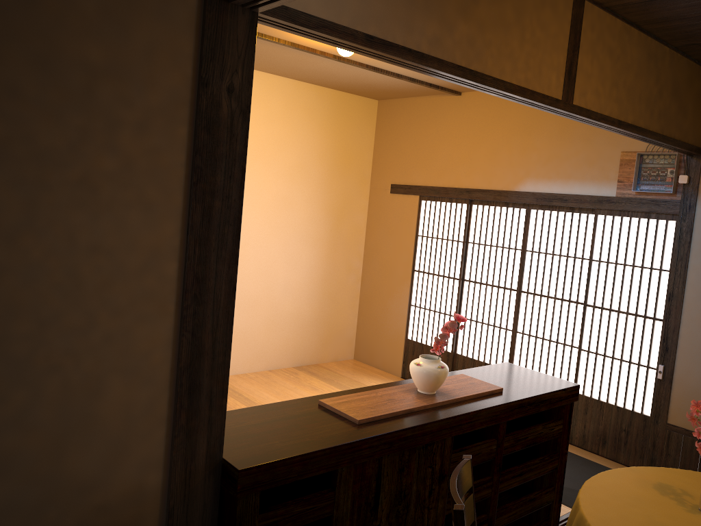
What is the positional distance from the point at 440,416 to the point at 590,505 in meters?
0.71

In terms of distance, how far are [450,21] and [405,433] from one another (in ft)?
5.62

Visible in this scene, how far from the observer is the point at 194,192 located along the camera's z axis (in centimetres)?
187

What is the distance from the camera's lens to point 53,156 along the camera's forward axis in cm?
161

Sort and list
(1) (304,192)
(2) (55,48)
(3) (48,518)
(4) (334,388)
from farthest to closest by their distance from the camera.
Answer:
1. (1) (304,192)
2. (4) (334,388)
3. (3) (48,518)
4. (2) (55,48)

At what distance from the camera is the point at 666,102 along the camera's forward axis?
12.9ft

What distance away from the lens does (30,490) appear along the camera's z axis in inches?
65.7

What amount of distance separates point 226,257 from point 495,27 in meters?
1.66

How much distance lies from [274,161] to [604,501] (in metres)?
4.52

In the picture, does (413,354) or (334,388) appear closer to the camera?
(334,388)

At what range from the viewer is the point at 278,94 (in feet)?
20.2

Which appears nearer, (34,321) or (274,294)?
(34,321)

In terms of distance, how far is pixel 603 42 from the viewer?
335 cm

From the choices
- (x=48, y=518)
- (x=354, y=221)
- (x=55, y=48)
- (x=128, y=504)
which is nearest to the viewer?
(x=55, y=48)

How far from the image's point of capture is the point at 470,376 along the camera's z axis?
3.36m

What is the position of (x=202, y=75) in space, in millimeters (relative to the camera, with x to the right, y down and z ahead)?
(-449, -514, 1839)

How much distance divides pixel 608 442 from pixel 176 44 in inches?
182

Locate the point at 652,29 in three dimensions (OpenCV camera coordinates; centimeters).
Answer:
(179, -128, 359)

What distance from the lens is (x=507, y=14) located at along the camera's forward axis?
9.09ft

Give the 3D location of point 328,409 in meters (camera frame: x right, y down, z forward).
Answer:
(-0.09, 0.70, 2.61)

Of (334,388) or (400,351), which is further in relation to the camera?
(400,351)

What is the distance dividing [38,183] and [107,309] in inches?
15.7

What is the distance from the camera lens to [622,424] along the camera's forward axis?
15.8 feet
